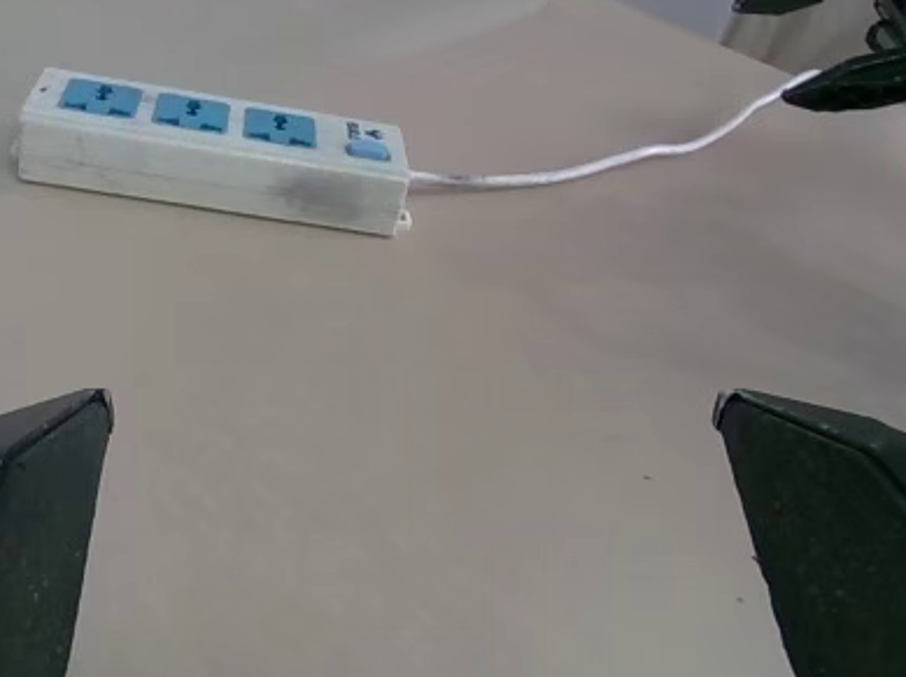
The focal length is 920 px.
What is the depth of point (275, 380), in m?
0.320
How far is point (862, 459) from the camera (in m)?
0.077
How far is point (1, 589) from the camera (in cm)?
7.1
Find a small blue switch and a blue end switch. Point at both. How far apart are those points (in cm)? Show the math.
Small blue switch: pixel (94, 96), depth ≈ 40.1 cm
Blue end switch: pixel (280, 129), depth ≈ 41.5 cm
Offset across the image ≈ 8.2 cm
Depth offset = 41.5 - 40.1 = 1.4 cm
Straight-line distance = sqrt(offset across the image^2 + depth offset^2) = sqrt(8.2^2 + 1.4^2) = 8.3 cm
